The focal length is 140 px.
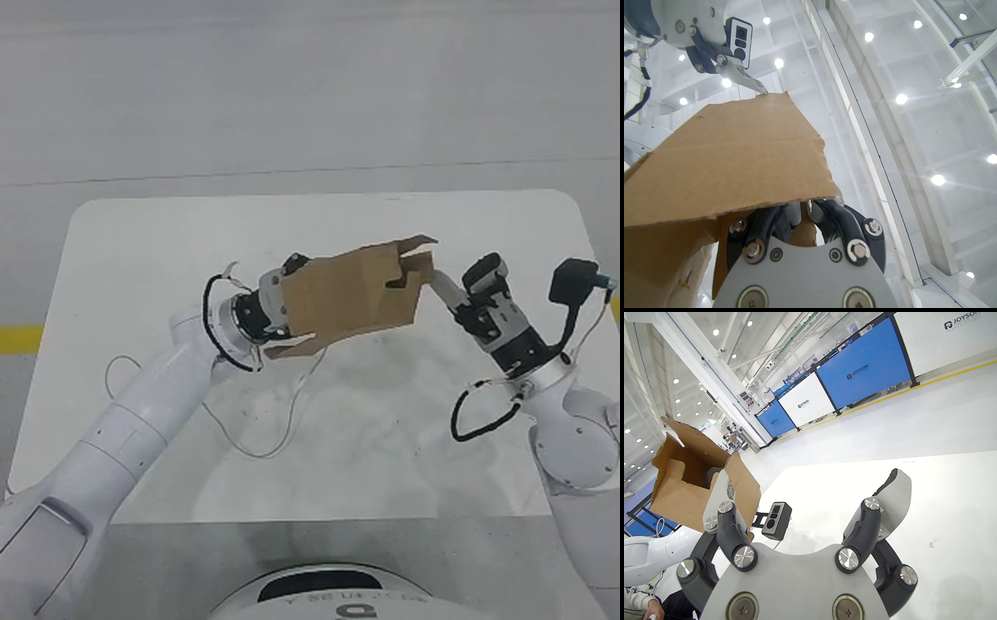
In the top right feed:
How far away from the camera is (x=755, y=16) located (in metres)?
5.89

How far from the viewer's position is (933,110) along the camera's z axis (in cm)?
379.7

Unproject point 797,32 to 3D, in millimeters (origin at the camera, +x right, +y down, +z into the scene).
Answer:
(-367, -5337, 5681)

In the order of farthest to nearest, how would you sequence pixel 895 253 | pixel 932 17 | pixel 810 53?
pixel 810 53 > pixel 895 253 > pixel 932 17

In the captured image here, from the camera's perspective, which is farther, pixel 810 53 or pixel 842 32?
pixel 810 53

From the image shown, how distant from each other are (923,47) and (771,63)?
555.4cm

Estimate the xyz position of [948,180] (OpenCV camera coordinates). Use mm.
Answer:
(4186, 671, 3822)

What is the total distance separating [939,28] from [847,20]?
2.88m

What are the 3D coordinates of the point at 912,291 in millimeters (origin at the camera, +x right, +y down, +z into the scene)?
(3332, 4170, 3857)

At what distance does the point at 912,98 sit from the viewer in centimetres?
407.0

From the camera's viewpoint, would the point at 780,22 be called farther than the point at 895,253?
Yes

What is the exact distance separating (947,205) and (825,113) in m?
4.99

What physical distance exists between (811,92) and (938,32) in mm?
3997

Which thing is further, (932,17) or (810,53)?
(810,53)

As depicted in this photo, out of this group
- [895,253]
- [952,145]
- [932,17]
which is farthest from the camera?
[895,253]

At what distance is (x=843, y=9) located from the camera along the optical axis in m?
4.43

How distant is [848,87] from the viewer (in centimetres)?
429.4

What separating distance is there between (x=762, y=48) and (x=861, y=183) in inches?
271.07

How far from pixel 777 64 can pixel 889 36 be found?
4.36 meters

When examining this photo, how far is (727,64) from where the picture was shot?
132 mm

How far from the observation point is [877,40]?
428.0 centimetres

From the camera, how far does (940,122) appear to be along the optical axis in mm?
3719

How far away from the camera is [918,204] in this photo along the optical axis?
4.22 m
